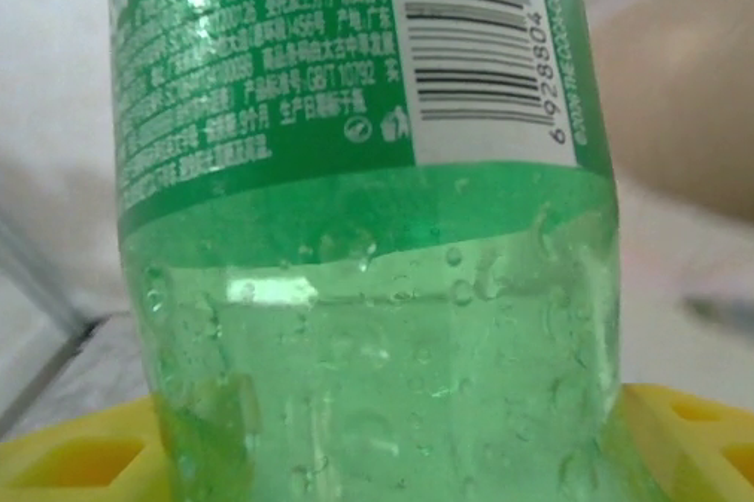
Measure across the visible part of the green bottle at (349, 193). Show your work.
Physical size: about 6.3 cm
Edge pixels: (121, 235), (606, 146)
Apparent size = sqrt((606 - 121)^2 + (235 - 146)^2) = 493 px
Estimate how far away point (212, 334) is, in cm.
6.3
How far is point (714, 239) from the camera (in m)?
0.18
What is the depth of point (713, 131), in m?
0.36
